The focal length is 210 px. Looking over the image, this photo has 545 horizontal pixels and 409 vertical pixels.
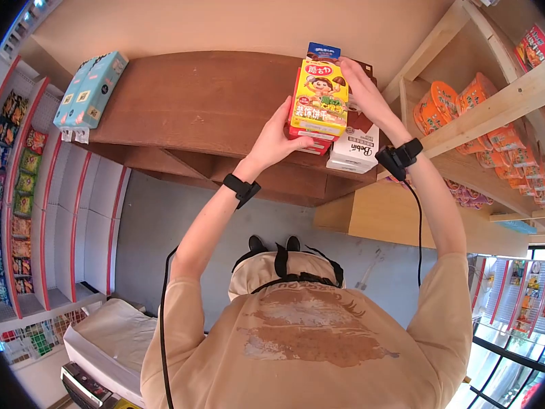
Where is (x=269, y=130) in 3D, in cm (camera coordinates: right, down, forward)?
(-0.6, -13.9, 38.0)

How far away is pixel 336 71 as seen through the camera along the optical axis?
30.7 centimetres

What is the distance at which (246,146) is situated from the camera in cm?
50.3

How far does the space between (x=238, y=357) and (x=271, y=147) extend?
0.344 meters

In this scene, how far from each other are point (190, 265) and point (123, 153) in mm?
1044

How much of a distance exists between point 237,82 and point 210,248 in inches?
17.55

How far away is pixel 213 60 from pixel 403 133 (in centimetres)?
58.0

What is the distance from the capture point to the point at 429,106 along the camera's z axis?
0.341 m

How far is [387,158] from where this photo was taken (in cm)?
33.0

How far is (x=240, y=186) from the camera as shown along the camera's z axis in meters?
0.379

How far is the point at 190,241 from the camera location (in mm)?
349

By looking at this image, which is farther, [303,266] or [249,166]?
[303,266]

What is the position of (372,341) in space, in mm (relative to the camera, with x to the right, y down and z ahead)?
(138, 194, 224)

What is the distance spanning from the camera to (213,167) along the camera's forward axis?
973 mm

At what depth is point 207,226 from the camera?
0.357 meters

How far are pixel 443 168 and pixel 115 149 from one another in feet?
5.038

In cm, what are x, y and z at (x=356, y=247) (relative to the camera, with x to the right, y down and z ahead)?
(62.0, 31.9, 144.6)

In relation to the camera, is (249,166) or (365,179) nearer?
(249,166)

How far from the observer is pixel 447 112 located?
1.028ft

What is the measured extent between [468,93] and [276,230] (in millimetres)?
1315
